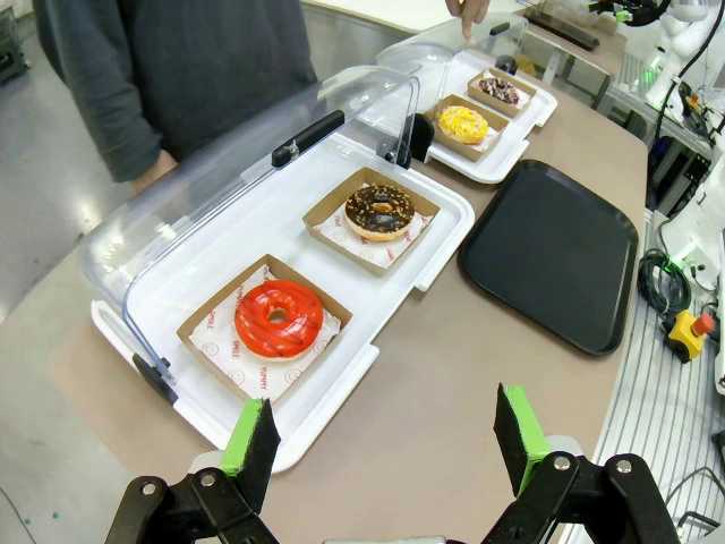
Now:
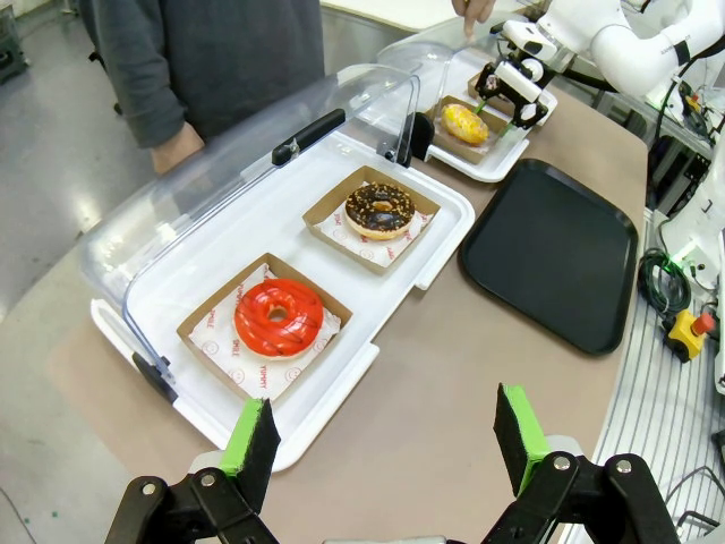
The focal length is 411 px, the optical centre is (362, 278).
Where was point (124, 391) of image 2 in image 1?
[124, 392]
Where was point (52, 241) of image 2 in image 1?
[53, 243]
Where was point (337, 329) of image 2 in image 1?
[336, 330]
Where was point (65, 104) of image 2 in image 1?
[65, 105]
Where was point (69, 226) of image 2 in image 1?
[70, 227]
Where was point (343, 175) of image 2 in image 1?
[343, 176]
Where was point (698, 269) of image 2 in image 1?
[698, 269]
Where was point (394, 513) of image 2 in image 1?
[394, 514]
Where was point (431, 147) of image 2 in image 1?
[430, 149]
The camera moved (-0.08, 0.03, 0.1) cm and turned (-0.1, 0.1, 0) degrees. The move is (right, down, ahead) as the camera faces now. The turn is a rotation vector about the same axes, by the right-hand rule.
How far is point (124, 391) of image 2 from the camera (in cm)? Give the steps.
Same point in image 1: (124, 392)
Lens distortion: too large to triangulate
Depth: about 39.3 cm
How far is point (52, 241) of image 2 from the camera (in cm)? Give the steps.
Same point in image 1: (53, 243)
Lens distortion: too large to triangulate
Depth: about 144.7 cm
